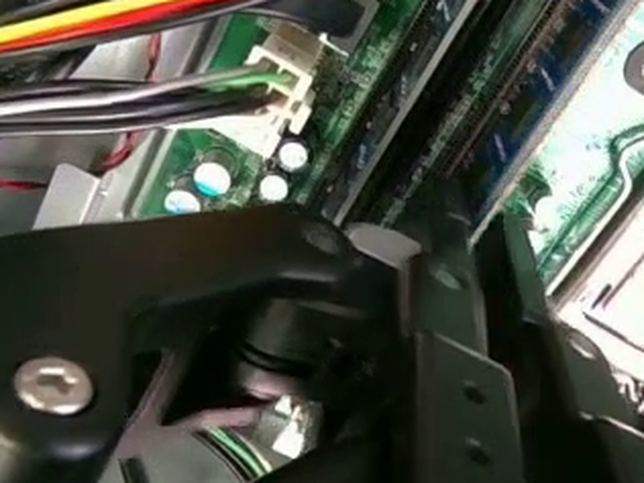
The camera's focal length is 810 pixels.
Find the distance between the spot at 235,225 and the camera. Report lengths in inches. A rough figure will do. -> 4 inches, roughly.
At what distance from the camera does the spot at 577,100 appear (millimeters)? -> Close to 167 millimeters.
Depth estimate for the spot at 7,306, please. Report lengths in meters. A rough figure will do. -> 0.08 meters or so.
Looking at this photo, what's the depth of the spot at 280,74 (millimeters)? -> I'd say 148 millimeters.
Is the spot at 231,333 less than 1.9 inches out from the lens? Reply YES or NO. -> NO.
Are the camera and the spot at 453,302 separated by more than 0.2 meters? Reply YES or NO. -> NO.
